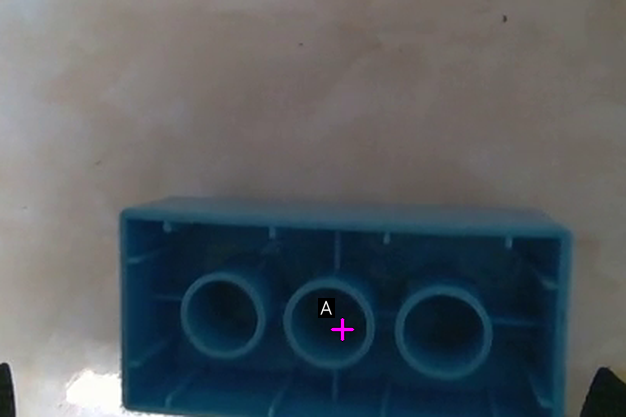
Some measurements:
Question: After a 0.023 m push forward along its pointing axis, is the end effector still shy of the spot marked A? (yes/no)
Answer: no

